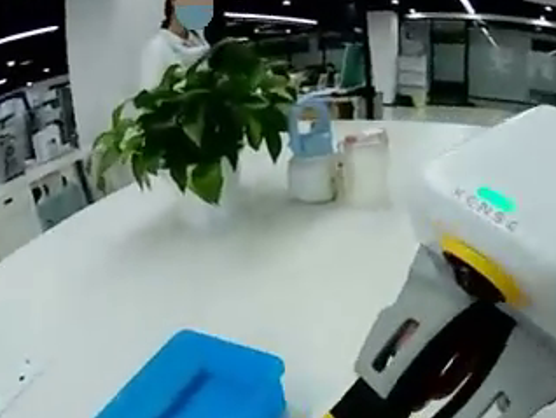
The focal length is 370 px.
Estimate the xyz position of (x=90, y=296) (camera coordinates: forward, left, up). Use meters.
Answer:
(0.527, 0.308, -0.124)

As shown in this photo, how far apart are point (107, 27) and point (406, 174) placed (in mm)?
2619

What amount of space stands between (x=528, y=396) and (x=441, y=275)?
58mm

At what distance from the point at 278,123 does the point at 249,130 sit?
0.081 m

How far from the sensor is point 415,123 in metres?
1.396

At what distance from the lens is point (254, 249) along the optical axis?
579 millimetres

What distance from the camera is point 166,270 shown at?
56.3cm

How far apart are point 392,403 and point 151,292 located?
1.462ft

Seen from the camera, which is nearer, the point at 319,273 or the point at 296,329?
the point at 296,329

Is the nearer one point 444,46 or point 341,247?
point 341,247

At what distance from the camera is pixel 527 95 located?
14.331 feet

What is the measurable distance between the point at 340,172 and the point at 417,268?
1.864 ft

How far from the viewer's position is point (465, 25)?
4.397 meters

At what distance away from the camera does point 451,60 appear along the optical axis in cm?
463.3

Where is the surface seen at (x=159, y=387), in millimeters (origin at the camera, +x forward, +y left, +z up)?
(299, 116, -155)

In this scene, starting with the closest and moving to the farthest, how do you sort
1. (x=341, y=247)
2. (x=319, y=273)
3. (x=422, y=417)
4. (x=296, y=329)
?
(x=422, y=417)
(x=296, y=329)
(x=319, y=273)
(x=341, y=247)

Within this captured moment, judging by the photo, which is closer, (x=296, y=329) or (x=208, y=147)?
(x=296, y=329)

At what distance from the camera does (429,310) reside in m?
0.134

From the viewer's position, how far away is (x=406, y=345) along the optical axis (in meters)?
0.135

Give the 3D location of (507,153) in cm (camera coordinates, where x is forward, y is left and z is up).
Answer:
(7.8, -5.6, 1.6)

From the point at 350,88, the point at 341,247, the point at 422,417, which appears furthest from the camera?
the point at 350,88

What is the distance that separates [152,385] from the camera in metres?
0.293

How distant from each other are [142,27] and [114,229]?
240.7 cm
